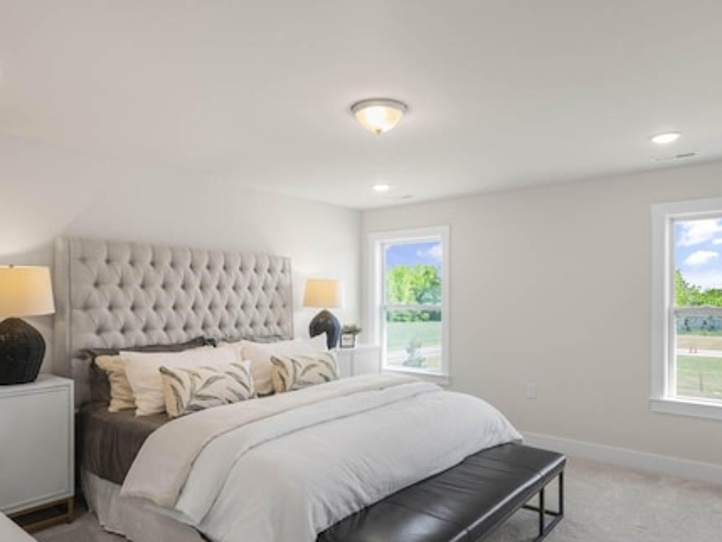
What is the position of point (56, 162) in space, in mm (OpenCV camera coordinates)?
(-2004, -706, 3413)

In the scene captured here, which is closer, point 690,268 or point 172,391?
point 172,391

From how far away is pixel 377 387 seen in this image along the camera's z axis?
3232 mm

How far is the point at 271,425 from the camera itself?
7.68ft

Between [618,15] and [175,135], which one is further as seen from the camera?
[175,135]

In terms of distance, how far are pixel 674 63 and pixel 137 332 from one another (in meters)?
3.45

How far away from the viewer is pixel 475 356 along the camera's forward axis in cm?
485

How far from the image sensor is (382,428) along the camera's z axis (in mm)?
2485

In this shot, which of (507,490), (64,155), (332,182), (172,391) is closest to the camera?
(507,490)

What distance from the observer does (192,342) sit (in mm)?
3793

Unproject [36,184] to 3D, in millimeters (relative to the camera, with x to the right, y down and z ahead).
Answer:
(-2081, -547, 3315)

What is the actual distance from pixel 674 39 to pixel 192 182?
3.35 meters

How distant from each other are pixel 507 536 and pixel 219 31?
280 centimetres

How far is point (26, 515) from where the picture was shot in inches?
116

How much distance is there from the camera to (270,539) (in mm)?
1845

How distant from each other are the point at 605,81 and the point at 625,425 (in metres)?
2.79

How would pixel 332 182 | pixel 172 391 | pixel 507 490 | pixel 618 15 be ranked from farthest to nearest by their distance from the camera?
pixel 332 182 → pixel 172 391 → pixel 507 490 → pixel 618 15

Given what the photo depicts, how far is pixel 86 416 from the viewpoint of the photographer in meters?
3.06

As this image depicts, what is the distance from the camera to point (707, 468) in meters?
3.61

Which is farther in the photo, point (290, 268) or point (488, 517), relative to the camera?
point (290, 268)

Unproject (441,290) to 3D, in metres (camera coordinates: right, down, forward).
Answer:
(0.81, 0.20, 5.11)

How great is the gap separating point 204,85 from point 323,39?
0.73 m

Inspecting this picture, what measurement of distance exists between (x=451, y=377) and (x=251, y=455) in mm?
3212
